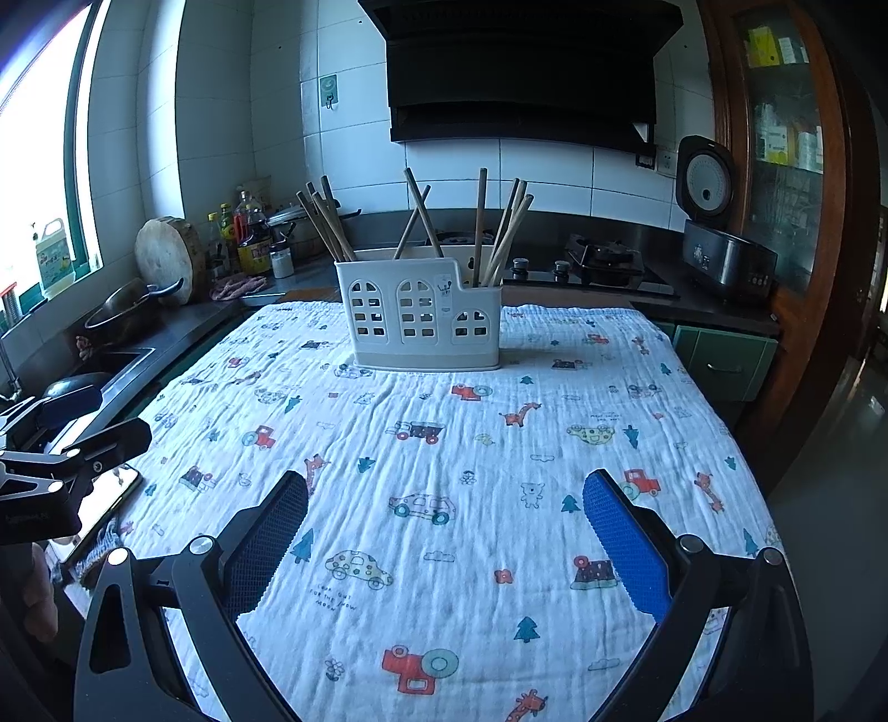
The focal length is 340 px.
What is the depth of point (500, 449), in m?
0.311
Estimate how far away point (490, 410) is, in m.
0.357
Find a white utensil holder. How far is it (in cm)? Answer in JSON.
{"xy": [414, 311], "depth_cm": 39.1}
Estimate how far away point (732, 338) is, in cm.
63.8
